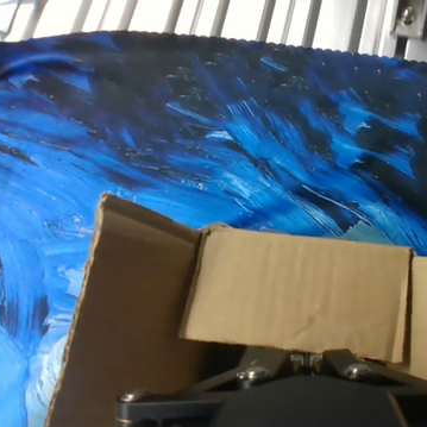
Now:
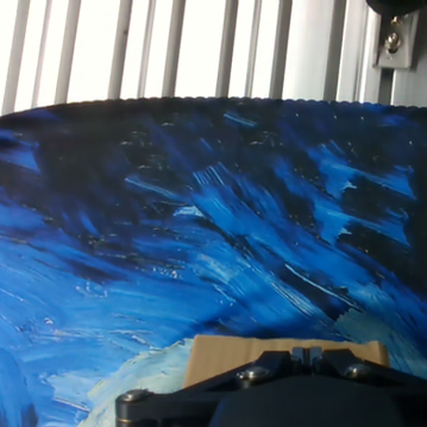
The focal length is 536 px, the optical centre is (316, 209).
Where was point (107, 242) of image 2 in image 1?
[143, 154]
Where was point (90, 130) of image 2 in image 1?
[142, 61]
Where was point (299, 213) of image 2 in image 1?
[318, 144]
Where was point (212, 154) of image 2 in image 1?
[246, 90]
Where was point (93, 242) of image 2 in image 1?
[130, 154]
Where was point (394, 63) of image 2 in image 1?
[408, 32]
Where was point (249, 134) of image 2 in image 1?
[279, 78]
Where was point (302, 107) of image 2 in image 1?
[329, 57]
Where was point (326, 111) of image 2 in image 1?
[349, 62]
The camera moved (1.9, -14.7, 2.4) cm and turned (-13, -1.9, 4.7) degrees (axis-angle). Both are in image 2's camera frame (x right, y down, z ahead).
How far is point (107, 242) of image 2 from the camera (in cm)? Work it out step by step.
Same point in image 1: (143, 154)
Lens distortion: small
Without the rotation = (143, 154) rotated by (13, 1.9, -4.7) degrees = (146, 42)
Parallax in y = 42 − 242 = -200 px
Pixels from centre = 42 − 209 = -167 px
Depth = (focal length × move down − pixels from centre × move ahead) / parallax = (536 × (-14.7) − (-167) × 2.4) / (-200) = (-7879.2 − (-400.8)) / (-200) = -7478.4 / (-200) = 37.4 cm
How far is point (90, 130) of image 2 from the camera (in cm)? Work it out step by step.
Same point in image 1: (142, 61)
Lens distortion: small
Without the rotation = (142, 61) rotated by (13, 1.9, -4.7) degrees = (129, -63)
Parallax in y = -63 − 130 = -193 px
Pixels from centre = -63 − 209 = -272 px
Depth = (focal length × move down − pixels from centre × move ahead) / parallax = (536 × (-14.7) − (-272) × 2.4) / (-193) = (-7879.2 − (-652.8)) / (-193) = -7226.4 / (-193) = 37.4 cm
